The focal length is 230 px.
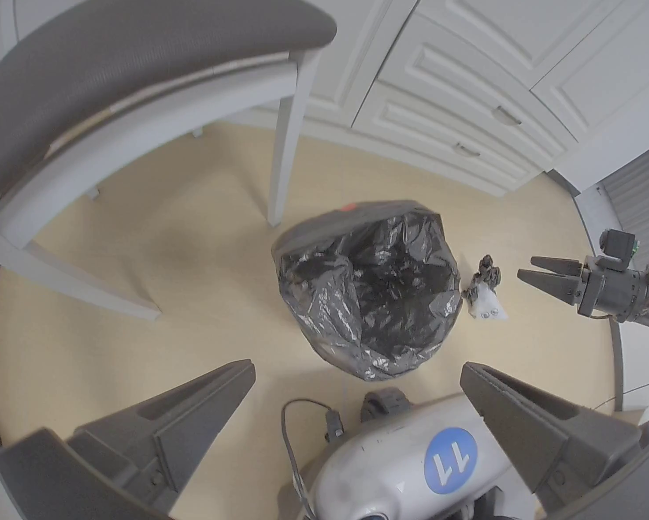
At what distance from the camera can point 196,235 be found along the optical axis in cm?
49.1

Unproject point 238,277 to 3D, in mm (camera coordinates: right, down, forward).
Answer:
(-187, 38, 488)

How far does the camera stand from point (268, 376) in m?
0.437

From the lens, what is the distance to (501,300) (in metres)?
0.663

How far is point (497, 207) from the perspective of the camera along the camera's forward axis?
2.776ft

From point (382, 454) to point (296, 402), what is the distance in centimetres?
25.1

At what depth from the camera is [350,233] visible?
291mm

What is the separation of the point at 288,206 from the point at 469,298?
0.597 m

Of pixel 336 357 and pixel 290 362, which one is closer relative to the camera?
pixel 336 357

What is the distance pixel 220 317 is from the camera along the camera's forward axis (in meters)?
0.452

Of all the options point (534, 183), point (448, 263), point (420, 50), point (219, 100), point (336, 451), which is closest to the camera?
point (219, 100)

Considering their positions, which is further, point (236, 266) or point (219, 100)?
point (236, 266)

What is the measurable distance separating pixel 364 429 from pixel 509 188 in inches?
42.25

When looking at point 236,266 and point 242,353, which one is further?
point 236,266

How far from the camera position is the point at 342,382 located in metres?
0.466

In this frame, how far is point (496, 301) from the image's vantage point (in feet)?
1.827

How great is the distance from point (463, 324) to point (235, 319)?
2.011 feet

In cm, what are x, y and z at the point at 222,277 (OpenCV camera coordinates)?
(-22.0, 3.7, 47.9)

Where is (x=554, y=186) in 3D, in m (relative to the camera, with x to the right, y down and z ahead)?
(1.894, -0.610, 1.265)

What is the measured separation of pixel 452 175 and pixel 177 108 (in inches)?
35.81

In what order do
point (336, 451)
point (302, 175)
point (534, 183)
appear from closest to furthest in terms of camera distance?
point (336, 451)
point (302, 175)
point (534, 183)

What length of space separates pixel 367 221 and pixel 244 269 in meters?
0.316

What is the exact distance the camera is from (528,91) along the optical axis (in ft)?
1.219
